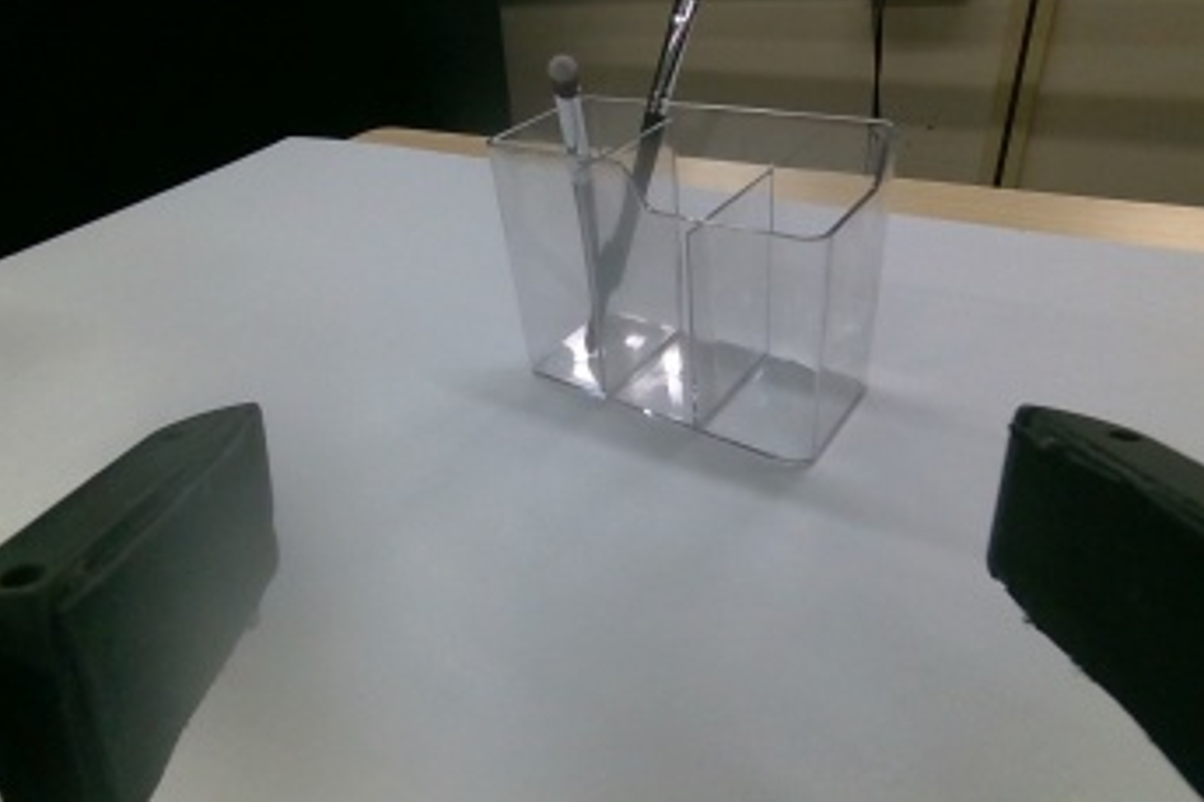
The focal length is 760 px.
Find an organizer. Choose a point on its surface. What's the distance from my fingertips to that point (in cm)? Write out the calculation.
Where the fingertips would meet: pixel (622, 423), depth ≈ 11.2 cm
Organizer: pixel (694, 236), depth ≈ 23.3 cm
Ahead = object depth - fingertip depth = 23.3 - 11.2 = 12.1 cm
Right of the fingertips ≈ 3.2 cm
Down from the fingertips ≈ -5.0 cm
Total distance = √(ahead² + right² + down²) = √(12.1² + 3.2² + (-5.0)²) = 13.5 cm
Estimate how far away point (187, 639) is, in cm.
7.0
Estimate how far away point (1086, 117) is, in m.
1.239
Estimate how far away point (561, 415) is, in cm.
30.0
